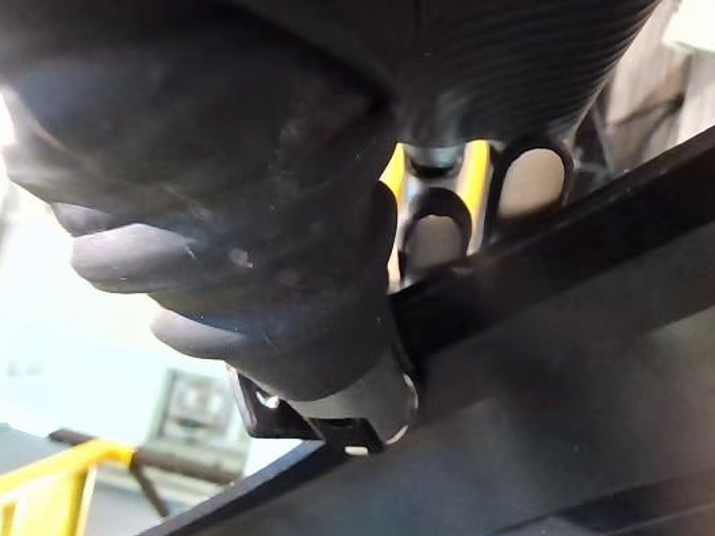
How far does the camera sit from pixel (587, 374)?
It's roughly 121 millimetres from the lens.
Less than 82 millimetres from the camera: is that where pixel (585, 343) is?
no
What's the camera depth reading for pixel (492, 199)?
111 millimetres from the camera.
